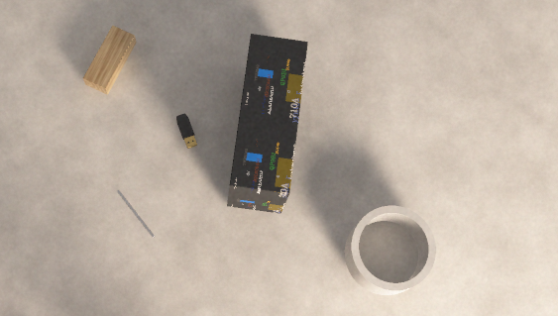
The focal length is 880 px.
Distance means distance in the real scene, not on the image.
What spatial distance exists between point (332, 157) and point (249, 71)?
6.32 inches

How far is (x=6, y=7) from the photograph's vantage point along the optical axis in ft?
3.387

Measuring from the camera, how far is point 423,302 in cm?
98.5

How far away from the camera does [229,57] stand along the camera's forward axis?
3.409ft

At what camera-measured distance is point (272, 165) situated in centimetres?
89.9

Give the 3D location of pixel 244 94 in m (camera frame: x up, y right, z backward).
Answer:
(0.066, -0.036, -0.916)

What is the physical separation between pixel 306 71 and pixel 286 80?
0.123 meters

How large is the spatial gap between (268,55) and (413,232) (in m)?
0.257

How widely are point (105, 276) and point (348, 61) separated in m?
0.376

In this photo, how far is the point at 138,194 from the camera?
98.9 cm

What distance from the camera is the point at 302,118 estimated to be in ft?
3.371

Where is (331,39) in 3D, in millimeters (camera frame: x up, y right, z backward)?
(142, 63, -1055)

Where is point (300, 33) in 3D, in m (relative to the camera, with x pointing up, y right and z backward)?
(0.149, 0.026, -1.054)

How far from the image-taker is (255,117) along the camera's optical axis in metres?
0.911

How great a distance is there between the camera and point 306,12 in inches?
41.80

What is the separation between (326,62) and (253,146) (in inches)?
7.67

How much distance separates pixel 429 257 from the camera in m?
0.949

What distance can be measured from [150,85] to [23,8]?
0.582 ft
